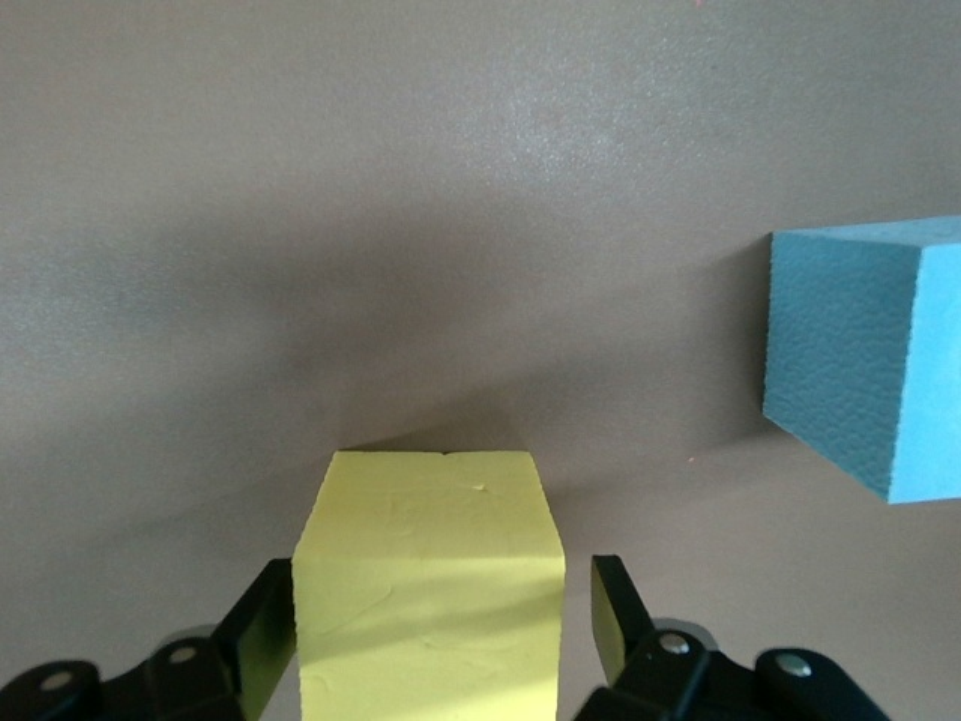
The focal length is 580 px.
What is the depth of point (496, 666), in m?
0.133
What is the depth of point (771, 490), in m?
0.194
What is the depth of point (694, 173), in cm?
16.5
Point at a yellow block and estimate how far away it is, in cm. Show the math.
Pixel: (428, 556)
Opposite edges: (295, 586), (562, 586)
Size in pixels = 562 - 295 = 267 px
Physical size ~ 5.8 cm
Depth = focal length * physical size / size in pixels = 580 * 5.8 / 267 = 12.6 cm
